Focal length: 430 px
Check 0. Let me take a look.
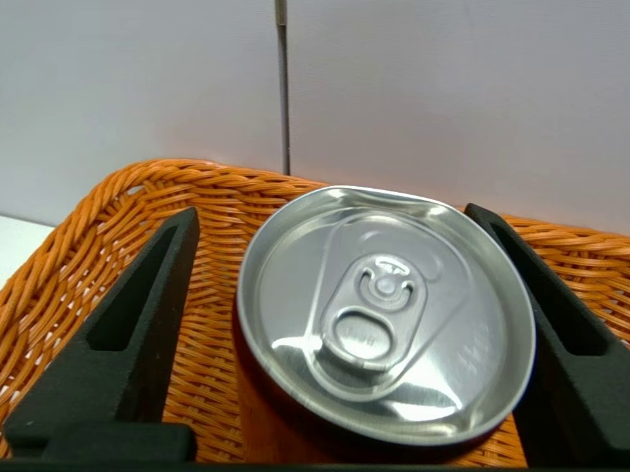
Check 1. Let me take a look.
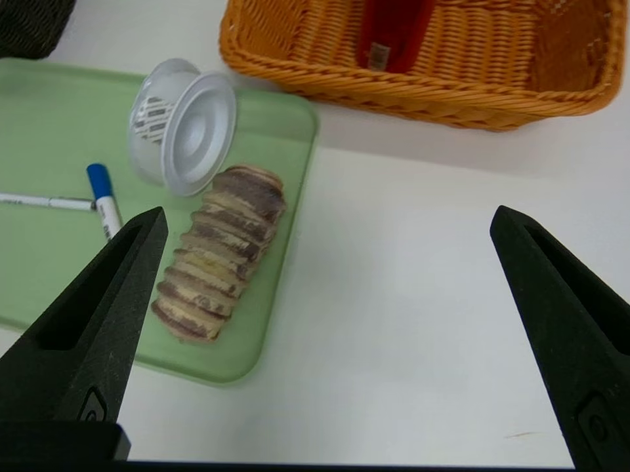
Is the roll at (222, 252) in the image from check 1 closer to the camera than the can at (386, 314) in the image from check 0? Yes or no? no
